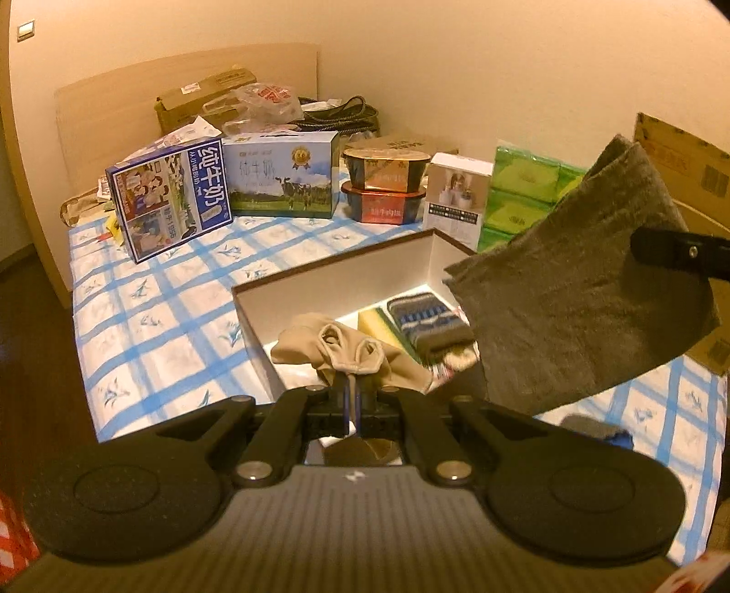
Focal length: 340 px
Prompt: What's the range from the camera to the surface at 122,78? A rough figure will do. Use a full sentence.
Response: Measured from the camera, the surface at 122,78 is 93 cm away.

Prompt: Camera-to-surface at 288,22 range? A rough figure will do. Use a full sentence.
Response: Relative to the camera, the surface at 288,22 sits at a depth of 134 cm.

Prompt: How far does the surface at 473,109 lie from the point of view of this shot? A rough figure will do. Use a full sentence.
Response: The distance from the camera to the surface at 473,109 is 113 cm.

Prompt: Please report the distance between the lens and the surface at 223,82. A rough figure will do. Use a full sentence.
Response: The surface at 223,82 appears at a camera distance of 113 cm.

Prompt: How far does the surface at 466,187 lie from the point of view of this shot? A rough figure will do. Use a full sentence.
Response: From where the picture was taken, the surface at 466,187 is about 66 cm away.

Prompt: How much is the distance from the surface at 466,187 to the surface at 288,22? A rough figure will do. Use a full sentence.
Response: Between the surface at 466,187 and the surface at 288,22, the distance is 147 cm.

